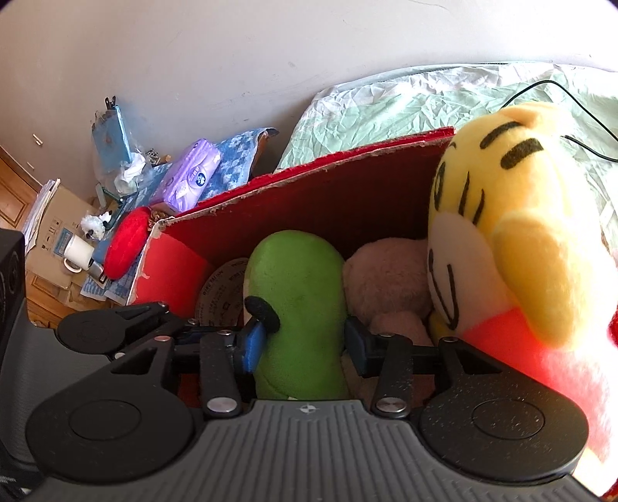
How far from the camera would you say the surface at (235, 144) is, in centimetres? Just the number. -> 57
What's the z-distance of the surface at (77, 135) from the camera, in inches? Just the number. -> 33
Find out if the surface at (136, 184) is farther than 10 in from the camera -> Yes
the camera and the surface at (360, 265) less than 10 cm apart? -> No
